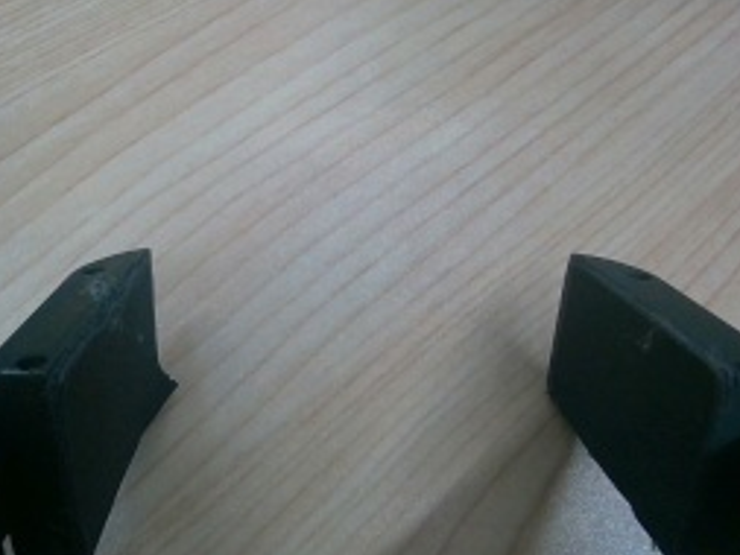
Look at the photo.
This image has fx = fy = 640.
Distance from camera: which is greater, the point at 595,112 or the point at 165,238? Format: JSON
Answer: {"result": "point at 595,112"}
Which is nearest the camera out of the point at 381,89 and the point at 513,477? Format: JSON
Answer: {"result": "point at 513,477"}
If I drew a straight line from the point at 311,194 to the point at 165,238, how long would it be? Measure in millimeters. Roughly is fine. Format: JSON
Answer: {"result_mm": 28}
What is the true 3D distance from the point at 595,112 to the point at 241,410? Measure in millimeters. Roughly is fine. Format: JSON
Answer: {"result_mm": 94}
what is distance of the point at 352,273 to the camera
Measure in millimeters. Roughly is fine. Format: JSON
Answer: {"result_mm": 114}
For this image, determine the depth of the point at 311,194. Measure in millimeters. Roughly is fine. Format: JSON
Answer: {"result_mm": 120}
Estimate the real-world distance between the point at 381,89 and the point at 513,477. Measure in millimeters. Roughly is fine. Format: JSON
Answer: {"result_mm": 80}
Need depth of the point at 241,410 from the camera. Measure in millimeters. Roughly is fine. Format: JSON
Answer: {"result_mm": 100}
